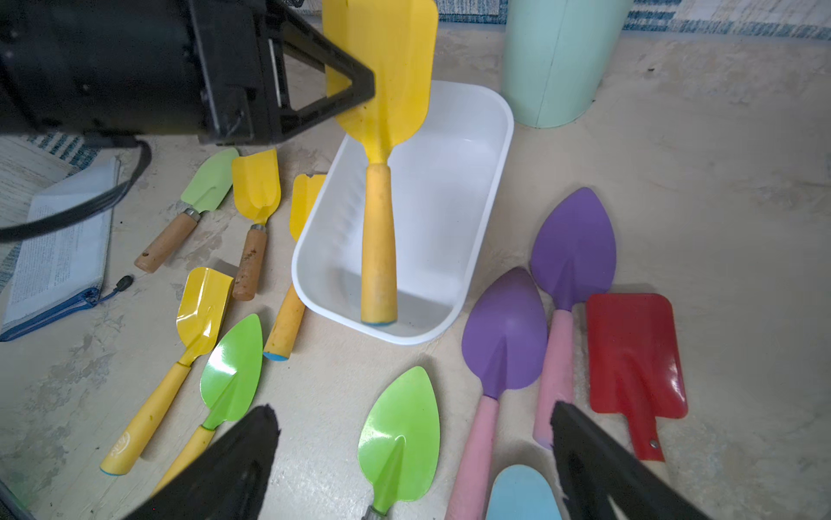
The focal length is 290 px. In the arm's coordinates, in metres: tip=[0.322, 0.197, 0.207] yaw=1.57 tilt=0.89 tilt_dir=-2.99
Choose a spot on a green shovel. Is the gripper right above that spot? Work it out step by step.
Green shovel: at (400, 436)
Where the gripper would land: (450, 406)
Error right in the image: about -0.046 m
Error up in the image: about -0.023 m
Image right, in the arm's axes = (cos(yaw), sin(yaw)) = (cos(1.57), sin(1.57)) = (0.001, 1.000)
Image up, in the arm's axes = (-sin(yaw), cos(yaw)) = (-1.000, 0.001)
Move = error right * image right + error up * image up = -0.046 * (0.001, 1.000) + (-0.023) * (-1.000, 0.001) = (0.023, -0.046) m
Goal = tip + move = (0.322, 0.197) + (0.023, -0.046) = (0.345, 0.151) m
Distance to move = sqrt(0.023^2 + (-0.046)^2) = 0.051 m
Lined up (within 0.02 m)? 0.051 >= 0.02, so no
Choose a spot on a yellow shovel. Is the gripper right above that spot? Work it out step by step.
Yellow shovel: at (380, 243)
Where the gripper would land: (450, 406)
Error right in the image: about -0.033 m
Error up in the image: about 0.095 m
Image right, in the arm's axes = (cos(yaw), sin(yaw)) = (cos(1.57), sin(1.57)) = (0.001, 1.000)
Image up, in the arm's axes = (-sin(yaw), cos(yaw)) = (-1.000, 0.001)
Move = error right * image right + error up * image up = -0.033 * (0.001, 1.000) + 0.095 * (-1.000, 0.001) = (-0.095, -0.033) m
Goal = tip + move = (0.322, 0.197) + (-0.095, -0.033) = (0.227, 0.164) m
Distance to move = sqrt((-0.095)^2 + (-0.033)^2) = 0.101 m
Lined up (within 0.02 m)? 0.101 >= 0.02, so no
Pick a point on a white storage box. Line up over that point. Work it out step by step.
White storage box: at (445, 202)
Where the gripper would land: (450, 406)
Error right in the image: about 0.005 m
Error up in the image: about 0.200 m
Image right, in the arm's axes = (cos(yaw), sin(yaw)) = (cos(1.57), sin(1.57)) = (0.001, 1.000)
Image up, in the arm's axes = (-sin(yaw), cos(yaw)) = (-1.000, 0.001)
Move = error right * image right + error up * image up = 0.005 * (0.001, 1.000) + 0.200 * (-1.000, 0.001) = (-0.200, 0.005) m
Goal = tip + move = (0.322, 0.197) + (-0.200, 0.005) = (0.122, 0.202) m
Distance to move = sqrt((-0.200)^2 + 0.005^2) = 0.200 m
Lined up before moving (within 0.02 m)? 0.200 >= 0.02, so no
